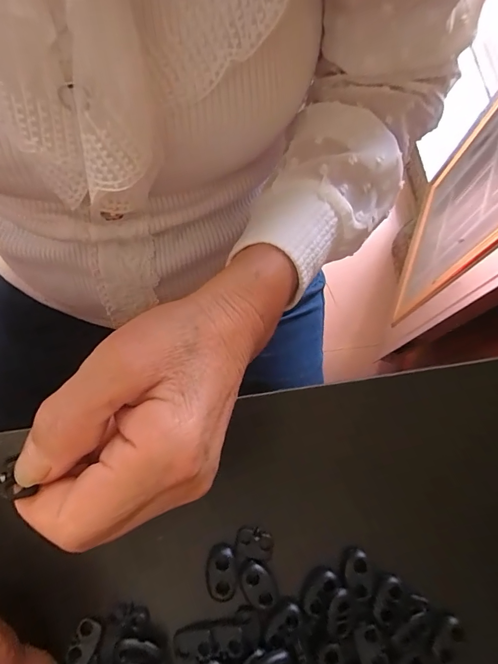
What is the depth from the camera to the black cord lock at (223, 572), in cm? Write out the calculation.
Edges: (221, 543), (221, 602)
Actual size across the line of sight: about 2.8 cm
Size in pixels = 602 - 543 = 59 px
Focal length: about 380 px
Distance = focal length * actual size / size in pixels = 380 * 2.8 / 59 = 18.0 cm
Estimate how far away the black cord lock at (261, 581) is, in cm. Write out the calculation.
Edges: (247, 561), (269, 608)
Actual size across the line of sight: about 2.4 cm
Size in pixels = sqrt((269 - 247)^2 + (608 - 561)^2) = 52 px
Distance = focal length * actual size / size in pixels = 380 * 2.4 / 52 = 17.5 cm
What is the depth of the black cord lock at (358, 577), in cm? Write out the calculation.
Edges: (358, 548), (358, 599)
Actual size across the line of sight: about 2.5 cm
Size in pixels = 599 - 548 = 51 px
Distance = focal length * actual size / size in pixels = 380 * 2.5 / 51 = 18.6 cm
